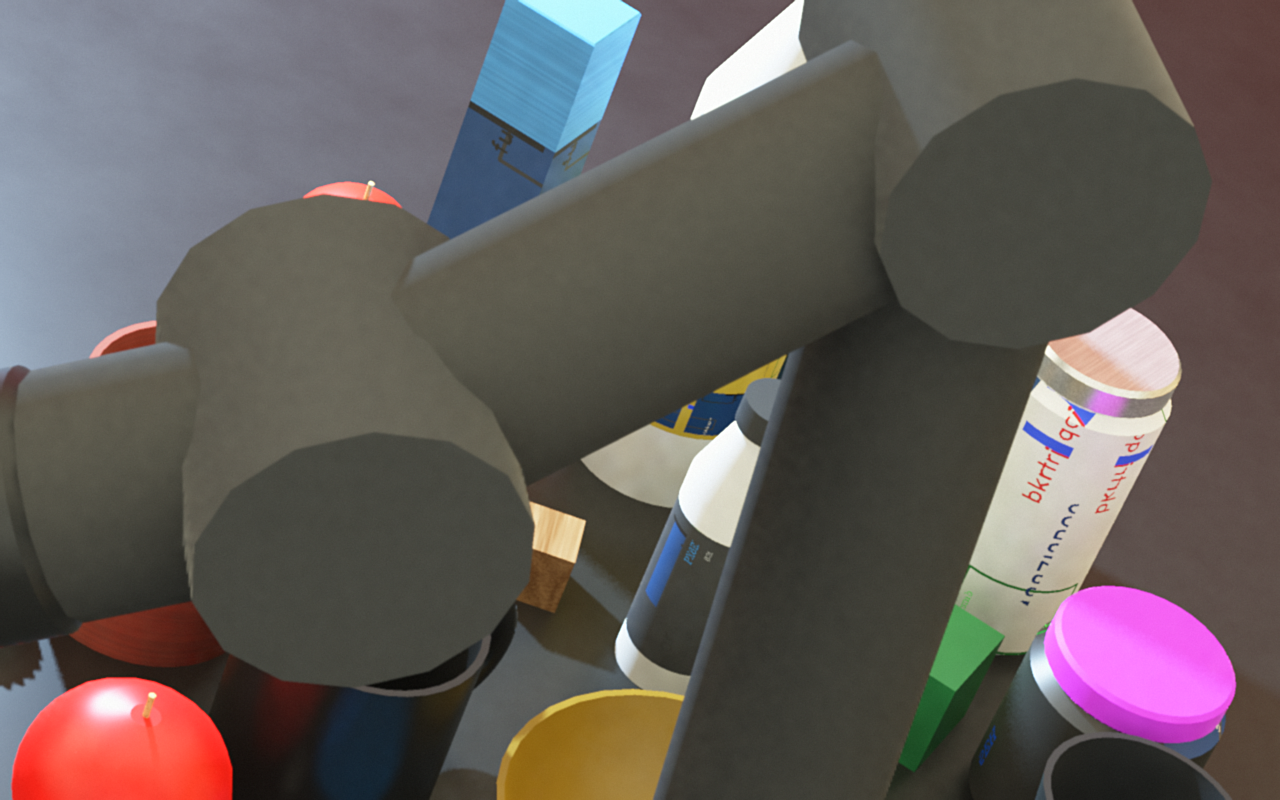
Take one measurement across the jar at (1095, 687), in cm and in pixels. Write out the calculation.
True size: about 9.4 cm
Endpoints: (1000, 705), (1230, 662)
Apparent size = sqrt((1230 - 1000)^2 + (705 - 662)^2) = 234 px
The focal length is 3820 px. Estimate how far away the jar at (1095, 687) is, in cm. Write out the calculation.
Distance from the camera = focal length * true size / apparent size = 3820 * 9.4 / 234 = 153.5 cm
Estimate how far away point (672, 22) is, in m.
1.978
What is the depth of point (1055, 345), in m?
1.577
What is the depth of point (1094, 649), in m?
1.525
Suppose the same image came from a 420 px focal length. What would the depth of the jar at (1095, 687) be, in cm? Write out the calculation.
Distance from the camera = focal length * true size / apparent size = 420 * 9.4 / 234 = 16.9 cm
